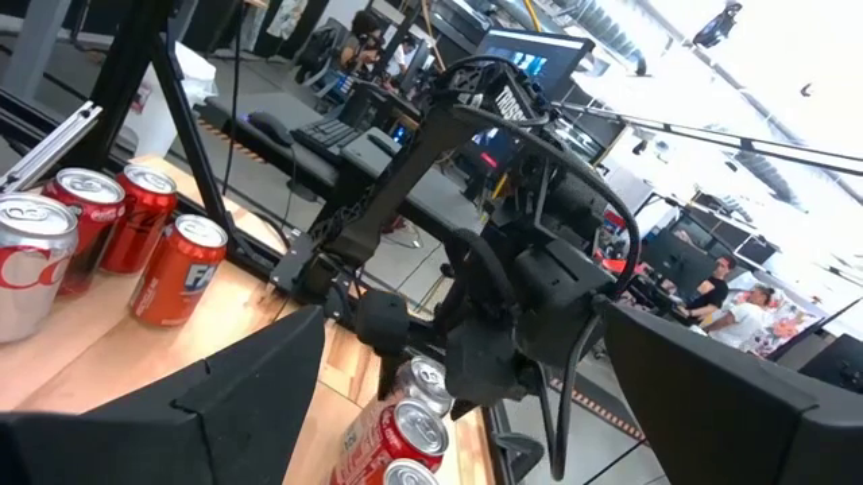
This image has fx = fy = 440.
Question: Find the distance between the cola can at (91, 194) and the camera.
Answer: 41 cm

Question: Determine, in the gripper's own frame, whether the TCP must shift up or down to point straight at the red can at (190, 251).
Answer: Down

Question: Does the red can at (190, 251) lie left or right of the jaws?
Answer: Left

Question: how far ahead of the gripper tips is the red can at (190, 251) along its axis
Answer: 32 cm

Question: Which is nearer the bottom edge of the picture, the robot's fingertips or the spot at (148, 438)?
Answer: The spot at (148, 438)

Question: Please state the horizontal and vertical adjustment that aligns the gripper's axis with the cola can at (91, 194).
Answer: 33 cm to the left; 4 cm down

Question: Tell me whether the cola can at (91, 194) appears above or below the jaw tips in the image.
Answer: Above

